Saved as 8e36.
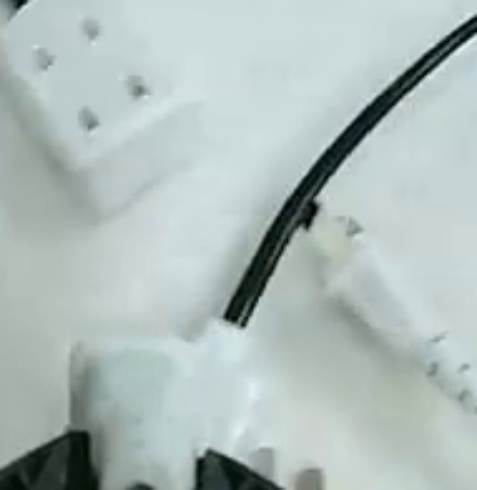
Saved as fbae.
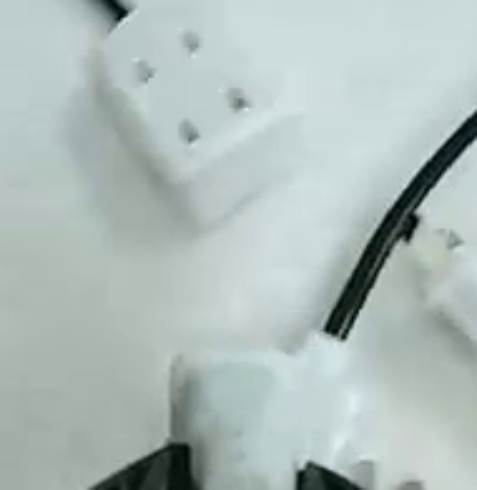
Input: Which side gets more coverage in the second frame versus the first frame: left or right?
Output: left
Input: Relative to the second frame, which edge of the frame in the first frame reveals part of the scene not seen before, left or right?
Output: right
